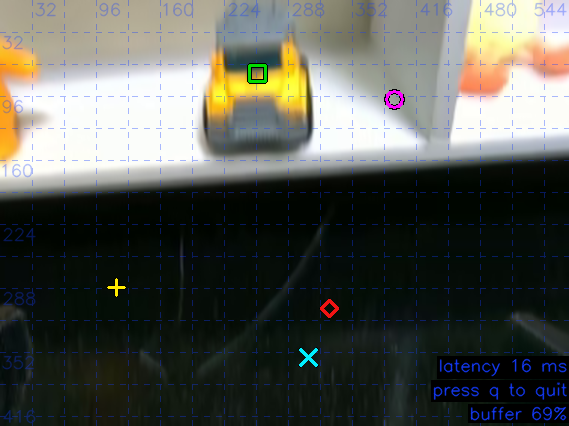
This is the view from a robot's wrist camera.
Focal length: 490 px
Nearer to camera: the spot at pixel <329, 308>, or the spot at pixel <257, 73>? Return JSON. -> {"result": "spot at pixel <257, 73>"}
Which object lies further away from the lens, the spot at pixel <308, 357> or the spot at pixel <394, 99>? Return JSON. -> {"result": "spot at pixel <394, 99>"}
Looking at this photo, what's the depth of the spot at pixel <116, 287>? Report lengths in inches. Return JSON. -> {"result_in": 13.2}
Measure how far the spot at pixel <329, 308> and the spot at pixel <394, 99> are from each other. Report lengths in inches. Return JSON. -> {"result_in": 5.7}
